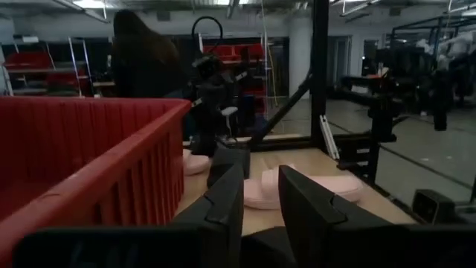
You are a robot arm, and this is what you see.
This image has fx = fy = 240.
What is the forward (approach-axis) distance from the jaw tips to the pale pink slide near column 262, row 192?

about 0.348 meters

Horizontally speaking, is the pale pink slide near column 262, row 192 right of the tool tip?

yes

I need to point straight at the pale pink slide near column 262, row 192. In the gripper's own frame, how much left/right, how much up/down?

right 0.037 meters, then down 0.233 meters

